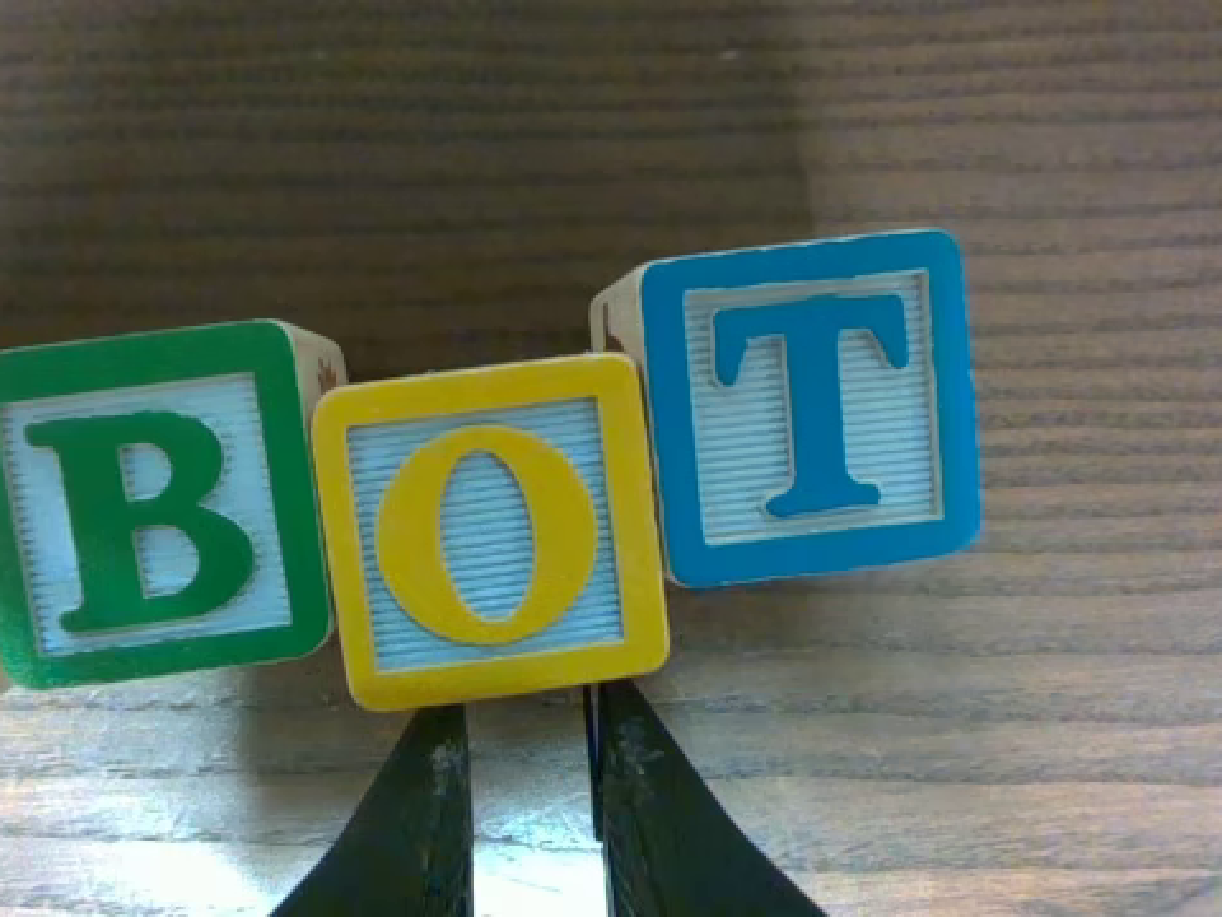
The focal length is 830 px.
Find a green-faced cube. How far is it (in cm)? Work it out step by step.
Position in the image: (133, 459)
Edge pixels: (140, 333), (181, 667)
Size in pixels = √((181 − 140)² + (667 − 333)²) = 337 px
Actual size ≈ 2.9 cm
Distance = focal length × actual size / size in pixels = 830 × 2.9 / 337 = 7.1 cm
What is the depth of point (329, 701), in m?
0.105
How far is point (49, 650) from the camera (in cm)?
7.2
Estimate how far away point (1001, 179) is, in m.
0.104
